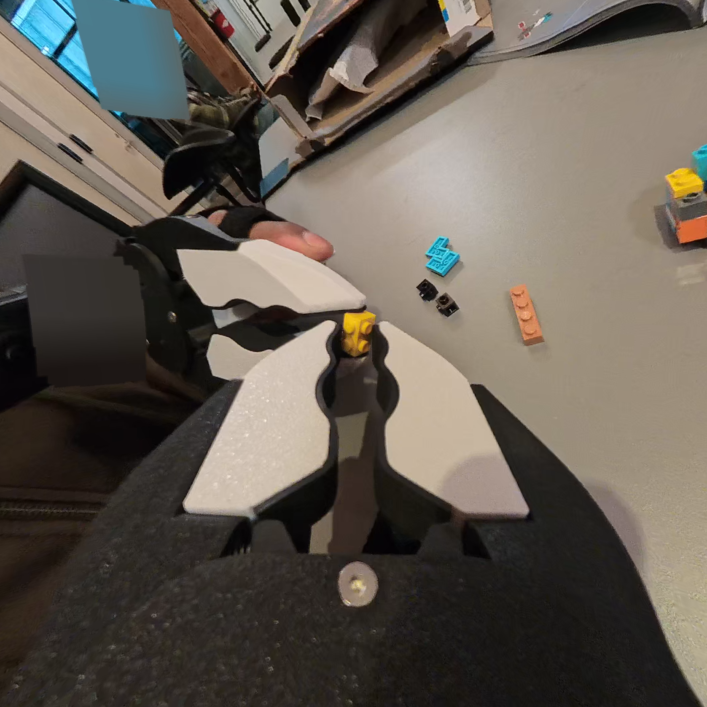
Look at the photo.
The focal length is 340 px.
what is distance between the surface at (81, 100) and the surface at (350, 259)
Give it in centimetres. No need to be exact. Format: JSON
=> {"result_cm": 416}
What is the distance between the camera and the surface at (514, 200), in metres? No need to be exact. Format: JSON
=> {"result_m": 0.21}
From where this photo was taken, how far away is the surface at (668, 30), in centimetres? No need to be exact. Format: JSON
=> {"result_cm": 20}
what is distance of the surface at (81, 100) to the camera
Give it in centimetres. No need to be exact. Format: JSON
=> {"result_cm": 296}
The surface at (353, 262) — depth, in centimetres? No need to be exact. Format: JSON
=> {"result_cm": 28}
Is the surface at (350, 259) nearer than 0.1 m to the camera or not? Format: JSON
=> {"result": false}
